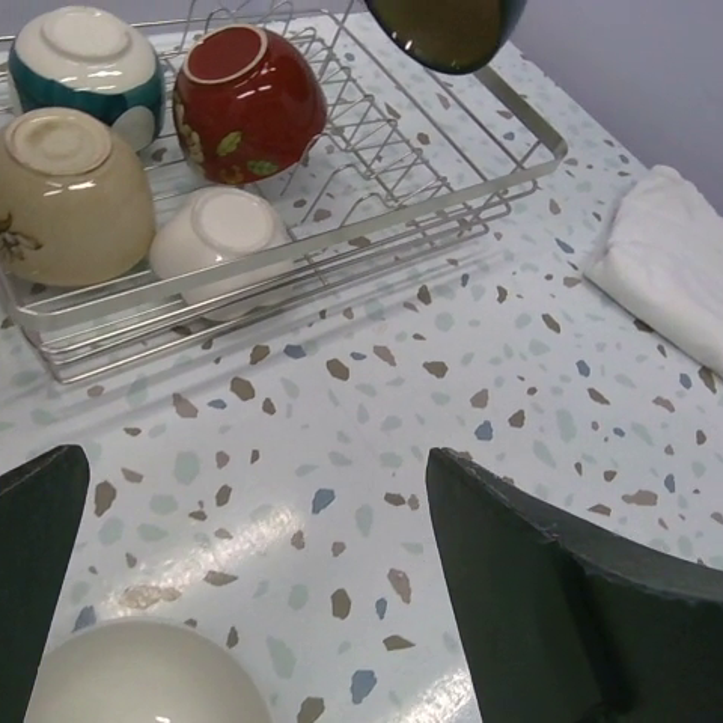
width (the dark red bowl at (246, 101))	10.3 cm.
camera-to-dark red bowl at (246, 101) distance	38.1 cm.
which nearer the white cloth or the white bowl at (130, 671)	The white bowl.
